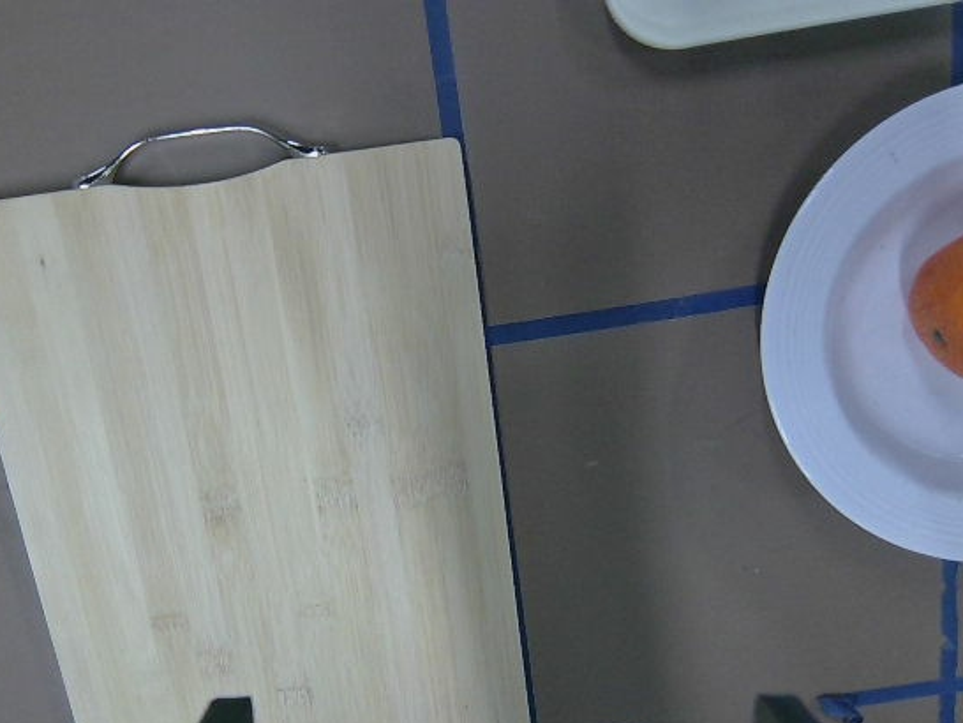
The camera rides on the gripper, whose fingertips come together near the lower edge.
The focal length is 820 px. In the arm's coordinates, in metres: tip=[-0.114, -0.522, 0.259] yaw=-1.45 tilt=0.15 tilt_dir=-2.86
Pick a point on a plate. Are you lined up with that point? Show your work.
Plate: at (889, 432)
Where the gripper would land: (445, 417)
Gap right in the image ≈ 0.225 m
Gap up in the image ≈ -0.013 m
Image right, in the arm's axes = (cos(yaw), sin(yaw)) = (cos(-1.45), sin(-1.45)) = (0.121, -0.993)
Image up, in the arm's axes = (-sin(yaw), cos(yaw)) = (0.993, 0.121)
Move = gap right × image right + gap up × image up = 0.225 × (0.121, -0.993) + (-0.013) × (0.993, 0.121) = (0.014, -0.225) m
New position = tip + move = (-0.114, -0.522) + (0.014, -0.225) = (-0.100, -0.747) m
Length of the move = √(0.014² + (-0.225)²) = 0.225 m
Lined up (within 0.02 m)? 0.225 ≥ 0.02, so no
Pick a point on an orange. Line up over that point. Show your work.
Orange: at (951, 295)
Where the gripper would land: (445, 417)
Gap right in the image ≈ 0.228 m
Gap up in the image ≈ 0.059 m
Image right, in the arm's axes = (cos(yaw), sin(yaw)) = (cos(-1.45), sin(-1.45)) = (0.121, -0.993)
Image up, in the arm's axes = (-sin(yaw), cos(yaw)) = (0.993, 0.121)
Move = gap right × image right + gap up × image up = 0.228 × (0.121, -0.993) + 0.059 × (0.993, 0.121) = (0.086, -0.219) m
New position = tip + move = (-0.114, -0.522) + (0.086, -0.219) = (-0.028, -0.741) m
Length of the move = √(0.086² + (-0.219)²) = 0.235 m
Lined up before moving (within 0.02 m)? 0.235 ≥ 0.02, so no
